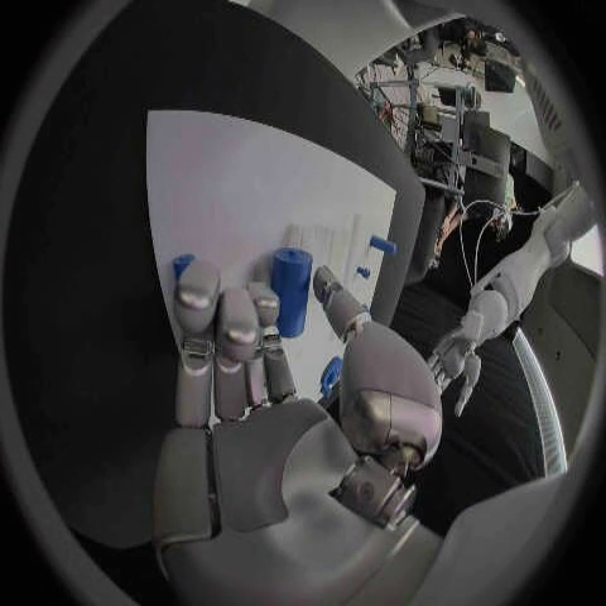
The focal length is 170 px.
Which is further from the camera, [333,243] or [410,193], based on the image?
[410,193]

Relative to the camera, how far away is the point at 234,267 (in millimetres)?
125

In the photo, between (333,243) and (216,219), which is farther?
(333,243)

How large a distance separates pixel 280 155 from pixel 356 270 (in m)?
0.184

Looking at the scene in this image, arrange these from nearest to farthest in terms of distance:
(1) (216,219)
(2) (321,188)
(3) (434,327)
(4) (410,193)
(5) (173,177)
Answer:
(5) (173,177), (1) (216,219), (2) (321,188), (4) (410,193), (3) (434,327)

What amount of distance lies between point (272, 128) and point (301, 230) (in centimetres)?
7.8

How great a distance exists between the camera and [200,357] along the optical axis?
76 millimetres

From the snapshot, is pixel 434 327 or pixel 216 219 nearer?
pixel 216 219

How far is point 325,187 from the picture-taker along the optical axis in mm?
158

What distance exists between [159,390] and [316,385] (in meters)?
0.275

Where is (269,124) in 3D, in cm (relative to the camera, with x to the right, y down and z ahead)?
(-2.2, -10.9, 10.3)

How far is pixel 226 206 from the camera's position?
0.104 meters

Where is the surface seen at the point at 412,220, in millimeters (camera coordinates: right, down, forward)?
(367, -210, 452)

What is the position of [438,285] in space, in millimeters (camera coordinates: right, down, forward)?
(2396, -215, 2313)

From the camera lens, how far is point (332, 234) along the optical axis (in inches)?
7.55

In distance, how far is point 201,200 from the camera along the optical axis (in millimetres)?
91

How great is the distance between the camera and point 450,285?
2179mm

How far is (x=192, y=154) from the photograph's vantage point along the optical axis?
0.248 ft

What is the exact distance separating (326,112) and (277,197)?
9.3 cm

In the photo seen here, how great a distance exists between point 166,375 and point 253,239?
11.9 centimetres

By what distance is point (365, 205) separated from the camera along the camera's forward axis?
0.721 ft

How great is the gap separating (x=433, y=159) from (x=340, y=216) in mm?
1323

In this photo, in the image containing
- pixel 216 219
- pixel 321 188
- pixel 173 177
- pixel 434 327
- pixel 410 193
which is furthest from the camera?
pixel 434 327
